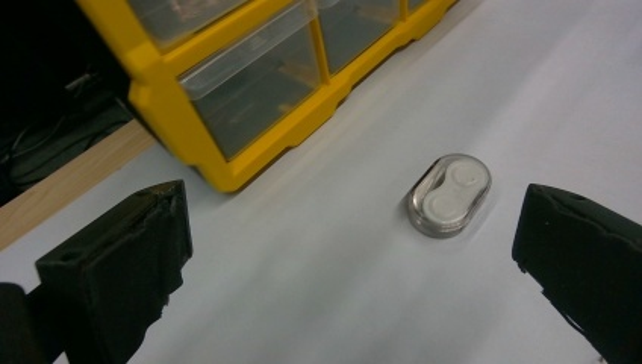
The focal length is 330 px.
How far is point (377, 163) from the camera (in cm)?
26.1
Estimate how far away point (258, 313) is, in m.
0.204
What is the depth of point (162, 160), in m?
0.309
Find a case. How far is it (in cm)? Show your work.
Pixel: (450, 196)
Opposite edges: (419, 229), (479, 161)
Size in the image = √((479 - 419)² + (229 - 161)²) = 91 px
Real size ≈ 6.3 cm
Depth = focal length × real size / size in the image = 330 × 6.3 / 91 = 22.8 cm
